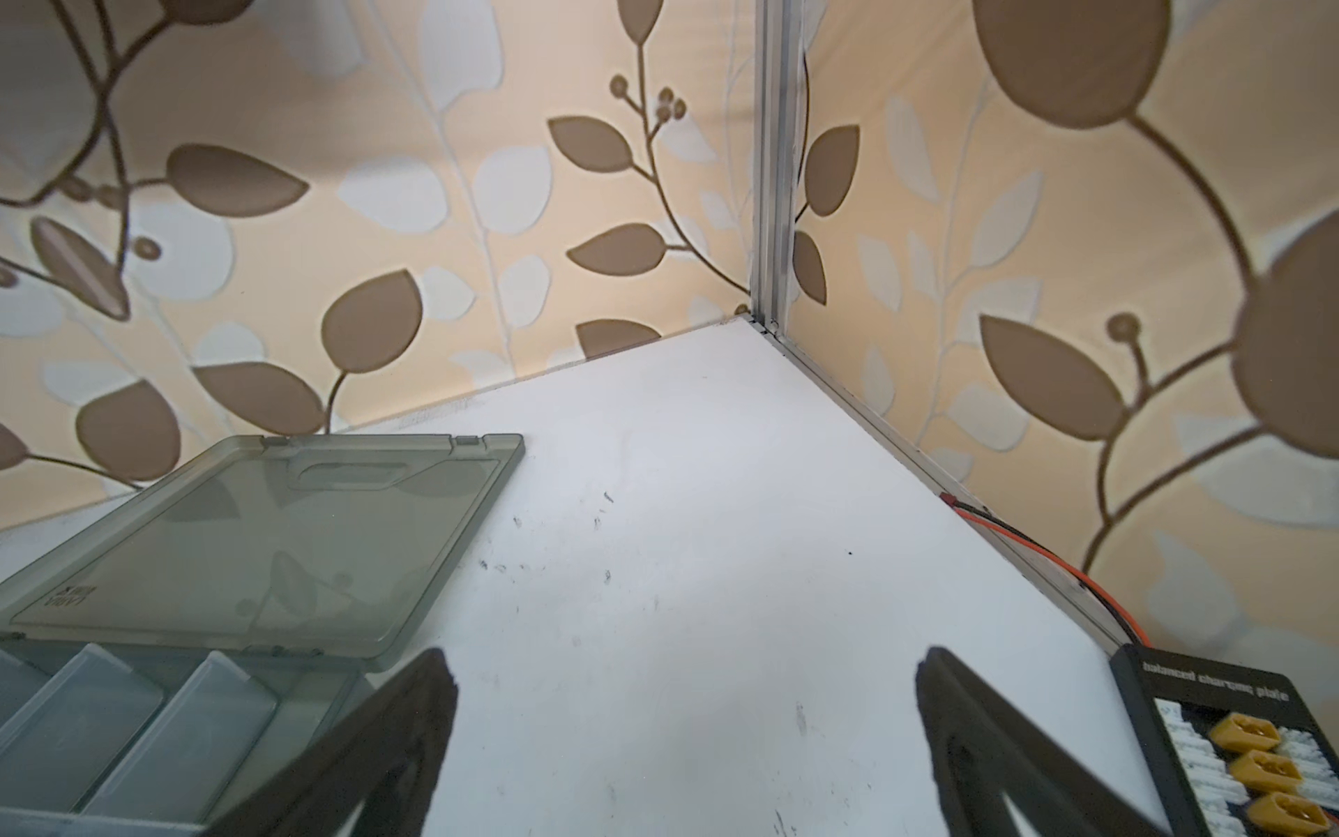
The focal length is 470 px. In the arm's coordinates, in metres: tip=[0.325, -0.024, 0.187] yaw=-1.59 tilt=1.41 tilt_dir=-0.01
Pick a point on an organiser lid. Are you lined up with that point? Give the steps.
Organiser lid: pixel (295, 545)
Spot straight below the gripper: below the picture
Offset right in the picture ≈ -0.304 m
Offset up in the picture ≈ 0.182 m
Picture right, in the arm's axes = (cos(yaw), sin(yaw)) = (cos(-1.59), sin(-1.59)) = (-0.019, -1.000)
Picture up, in the arm's axes = (-sin(yaw), cos(yaw)) = (1.000, -0.019)
Move = offset right · picture right + offset up · picture up = -0.304 · (-0.019, -1.000) + 0.182 · (1.000, -0.019) = (0.188, 0.301) m
New position = tip + move = (0.325, -0.024) + (0.188, 0.301) = (0.513, 0.277) m
Length of the move = √(0.188² + 0.301²) = 0.355 m
Lined up (within 0.02 m)? 0.355 ≥ 0.02, so no
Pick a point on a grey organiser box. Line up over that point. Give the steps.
Grey organiser box: pixel (197, 632)
Spot straight below the gripper: below the picture
Offset right in the picture ≈ -0.321 m
Offset up in the picture ≈ 0.118 m
Picture right, in the arm's axes = (cos(yaw), sin(yaw)) = (cos(-1.59), sin(-1.59)) = (-0.019, -1.000)
Picture up, in the arm's axes = (-sin(yaw), cos(yaw)) = (1.000, -0.019)
Move = offset right · picture right + offset up · picture up = -0.321 · (-0.019, -1.000) + 0.118 · (1.000, -0.019) = (0.124, 0.319) m
New position = tip + move = (0.325, -0.024) + (0.124, 0.319) = (0.449, 0.295) m
Length of the move = √(0.124² + 0.319²) = 0.342 m
Lined up to begin with (within 0.02 m)? 0.342 ≥ 0.02, so no
